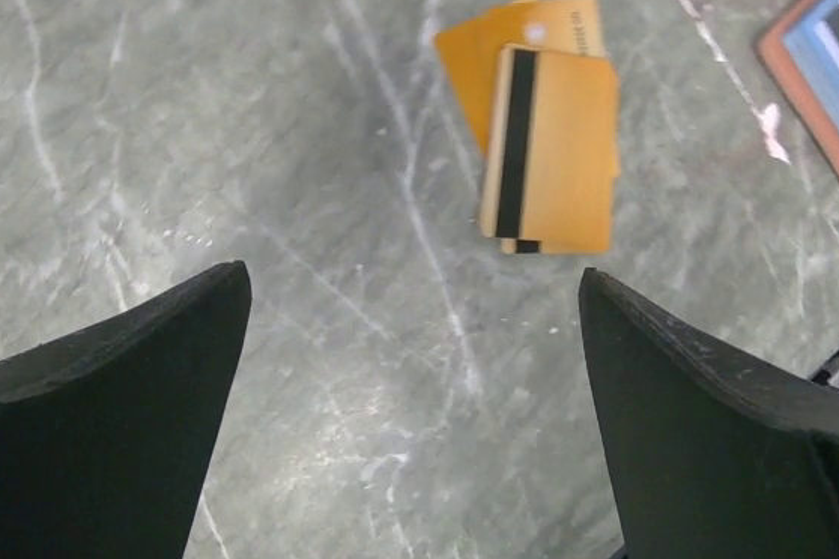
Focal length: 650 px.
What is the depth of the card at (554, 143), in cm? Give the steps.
Real size ≈ 8.6 cm
Edge pixels: (543, 239), (565, 54)
Apparent size = √((565 − 543)² + (239 − 54)²) = 186 px
Distance from the camera = focal length × real size ÷ apparent size = 650 × 8.6 ÷ 186 = 30.1 cm
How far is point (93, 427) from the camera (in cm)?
8.3
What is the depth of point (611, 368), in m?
0.12
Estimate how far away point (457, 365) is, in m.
0.31
